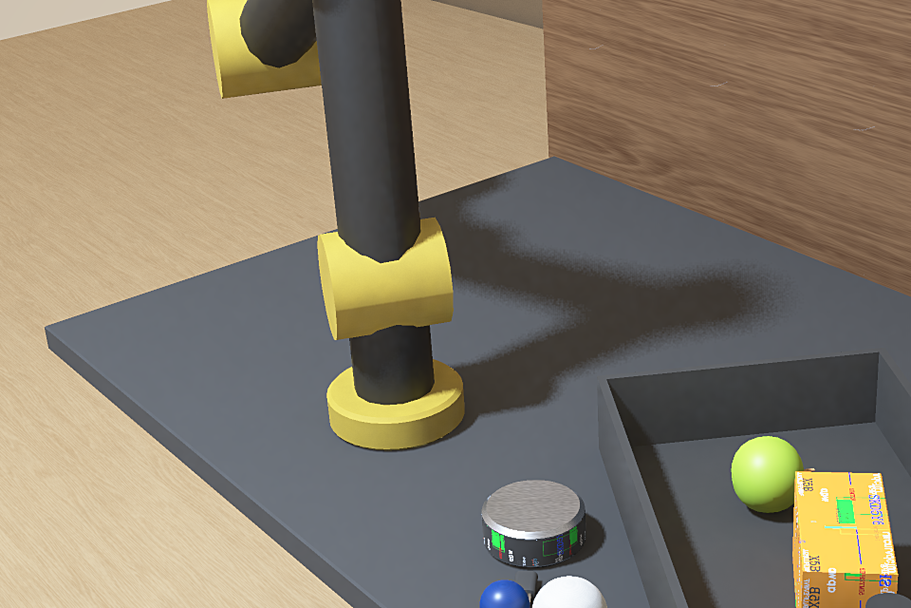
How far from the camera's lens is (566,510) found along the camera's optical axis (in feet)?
4.254

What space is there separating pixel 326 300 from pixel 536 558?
1.102ft

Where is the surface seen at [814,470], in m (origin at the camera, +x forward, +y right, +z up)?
(1.384, 0.312, -0.145)

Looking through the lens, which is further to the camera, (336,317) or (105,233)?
(105,233)

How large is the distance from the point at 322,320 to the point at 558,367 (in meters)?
0.282

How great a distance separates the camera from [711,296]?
5.610 ft

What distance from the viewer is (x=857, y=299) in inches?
66.18

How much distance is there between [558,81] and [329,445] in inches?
29.76

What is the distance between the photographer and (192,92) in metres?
4.717

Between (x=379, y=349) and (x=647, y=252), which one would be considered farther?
(x=647, y=252)

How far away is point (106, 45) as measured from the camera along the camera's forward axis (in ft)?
17.164

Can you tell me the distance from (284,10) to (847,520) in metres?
0.667

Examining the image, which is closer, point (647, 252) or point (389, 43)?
point (389, 43)

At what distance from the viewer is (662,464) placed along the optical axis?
4.627 ft

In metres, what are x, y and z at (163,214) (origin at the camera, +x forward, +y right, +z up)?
(3.870, -0.708, 0.218)

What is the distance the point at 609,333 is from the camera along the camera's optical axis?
1648mm

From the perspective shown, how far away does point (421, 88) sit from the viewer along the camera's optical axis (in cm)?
460.7

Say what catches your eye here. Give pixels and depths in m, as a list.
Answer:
- can [533, 523]: 1.282 m
